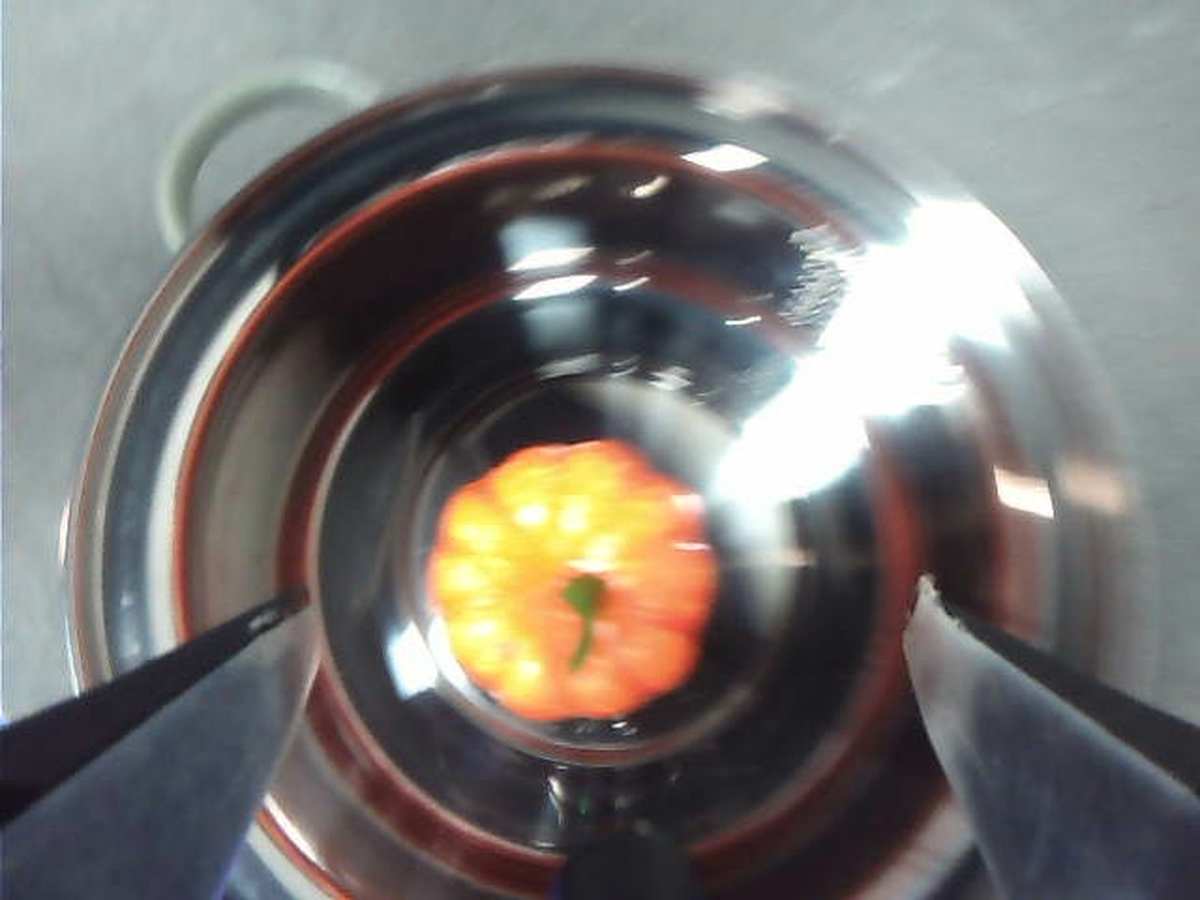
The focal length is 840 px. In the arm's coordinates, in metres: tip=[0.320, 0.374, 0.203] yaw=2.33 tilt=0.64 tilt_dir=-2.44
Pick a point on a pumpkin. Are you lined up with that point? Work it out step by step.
Pumpkin: pixel (572, 580)
Spot straight below the gripper: (596, 634)
Error right in the image: about -0.007 m
Error up in the image: about 0.013 m
Image right, in the arm's axes = (cos(yaw), sin(yaw)) = (cos(2.33), sin(2.33)) = (-0.688, 0.725)
Image up, in the arm's axes = (-sin(yaw), cos(yaw)) = (-0.725, -0.688)
Move = error right * image right + error up * image up = -0.007 * (-0.688, 0.725) + 0.013 * (-0.725, -0.688) = (-0.005, -0.014) m
Target = tip + move = (0.320, 0.374) + (-0.005, -0.014) = (0.315, 0.360) m
Length of the move = sqrt((-0.005)^2 + (-0.014)^2) = 0.015 m
Lined up (within 0.02 m)? 0.015 < 0.02, so yes
